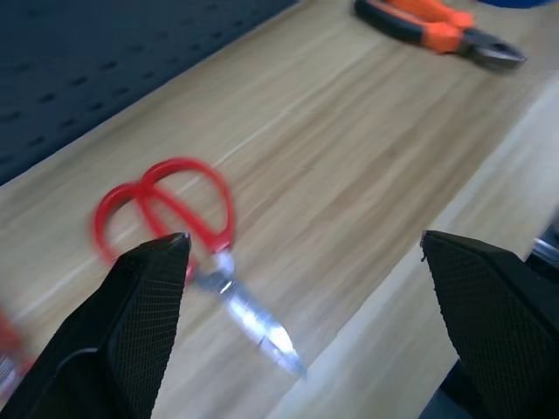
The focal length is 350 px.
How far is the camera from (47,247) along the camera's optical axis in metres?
0.220

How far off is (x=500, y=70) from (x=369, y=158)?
160 mm

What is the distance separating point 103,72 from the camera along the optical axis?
0.836 ft

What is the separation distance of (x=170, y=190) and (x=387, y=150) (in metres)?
0.158

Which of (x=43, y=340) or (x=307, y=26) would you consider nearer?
(x=43, y=340)

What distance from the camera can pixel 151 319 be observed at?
2.85 inches

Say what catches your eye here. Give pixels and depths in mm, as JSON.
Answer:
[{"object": "red-handled scissors", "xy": [202, 229], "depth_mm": 220}]

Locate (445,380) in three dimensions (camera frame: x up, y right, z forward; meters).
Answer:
(-0.089, 0.087, 0.179)

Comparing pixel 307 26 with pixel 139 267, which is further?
pixel 307 26

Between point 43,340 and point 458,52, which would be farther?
point 458,52

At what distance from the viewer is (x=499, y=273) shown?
0.070m

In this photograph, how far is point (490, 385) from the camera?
0.234 feet

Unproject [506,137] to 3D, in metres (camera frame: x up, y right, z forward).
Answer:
(0.056, 0.172, 0.258)

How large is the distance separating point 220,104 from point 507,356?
0.260 m

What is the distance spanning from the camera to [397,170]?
0.244 meters

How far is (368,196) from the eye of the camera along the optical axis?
0.234 m

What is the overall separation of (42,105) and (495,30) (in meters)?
0.396

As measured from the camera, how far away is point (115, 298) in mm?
66
